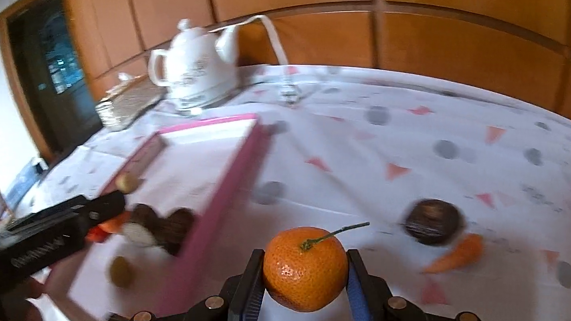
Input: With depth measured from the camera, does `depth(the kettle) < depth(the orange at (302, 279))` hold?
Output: no
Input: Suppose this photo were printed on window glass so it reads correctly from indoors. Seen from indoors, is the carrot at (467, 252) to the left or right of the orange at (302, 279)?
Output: right
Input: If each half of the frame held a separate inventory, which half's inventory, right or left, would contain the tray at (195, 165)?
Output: left
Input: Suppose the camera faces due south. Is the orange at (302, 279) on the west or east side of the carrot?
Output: east
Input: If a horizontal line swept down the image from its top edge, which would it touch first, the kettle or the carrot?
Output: the kettle
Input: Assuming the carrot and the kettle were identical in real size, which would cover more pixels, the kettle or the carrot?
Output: the carrot
